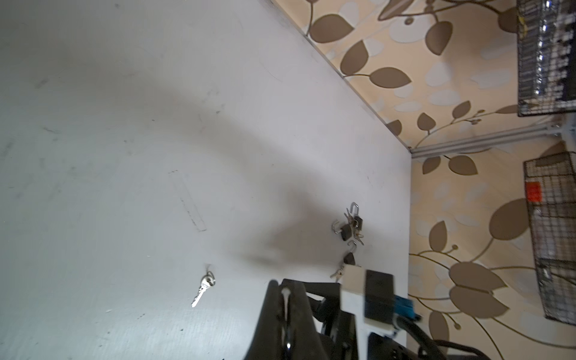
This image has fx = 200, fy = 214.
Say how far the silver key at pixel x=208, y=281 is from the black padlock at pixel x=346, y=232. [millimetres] 330
